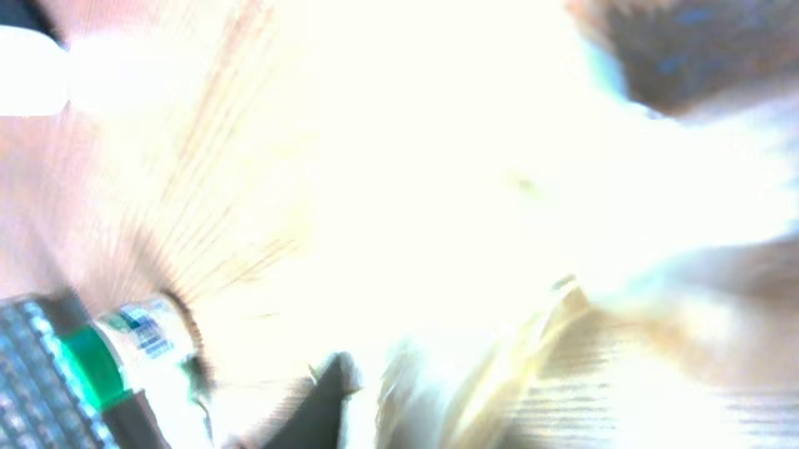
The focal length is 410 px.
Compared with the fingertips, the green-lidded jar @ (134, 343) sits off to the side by 210 mm to the left.
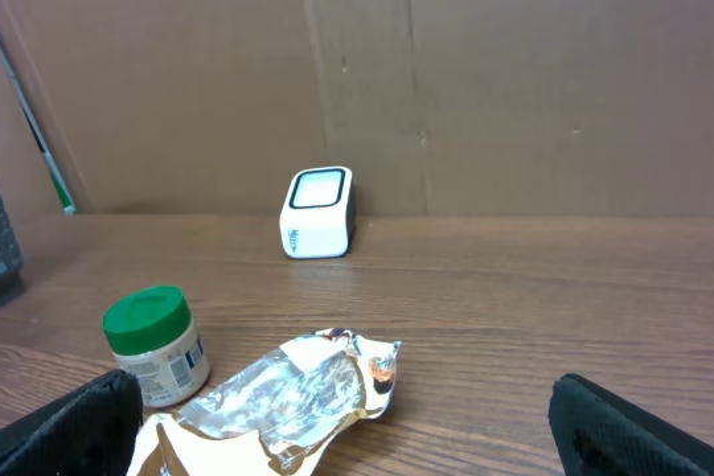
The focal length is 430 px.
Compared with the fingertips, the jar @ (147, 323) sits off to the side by 156 mm to the left.
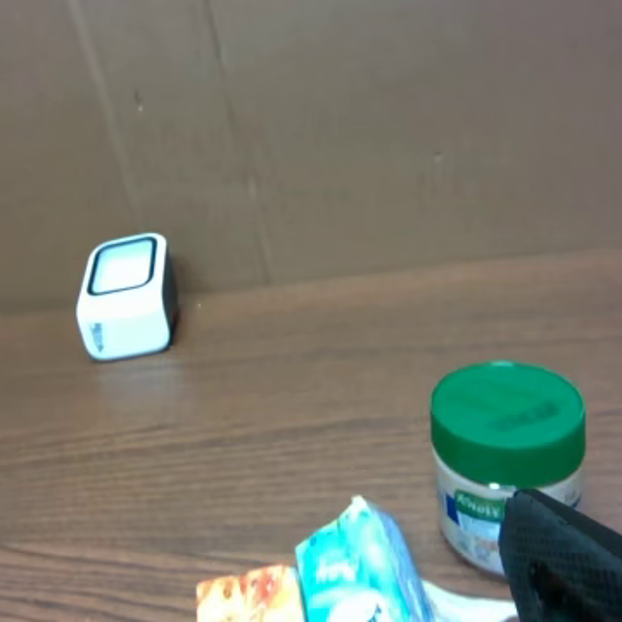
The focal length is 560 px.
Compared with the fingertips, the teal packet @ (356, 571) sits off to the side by 52 mm to the right.
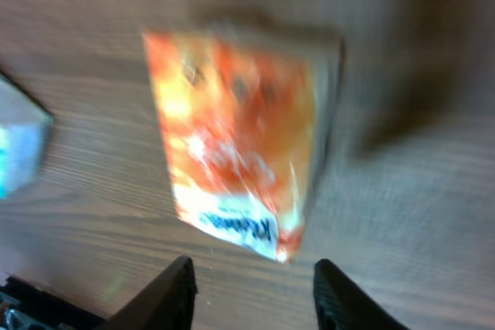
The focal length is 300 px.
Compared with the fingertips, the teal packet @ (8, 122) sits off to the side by 121 mm to the left.
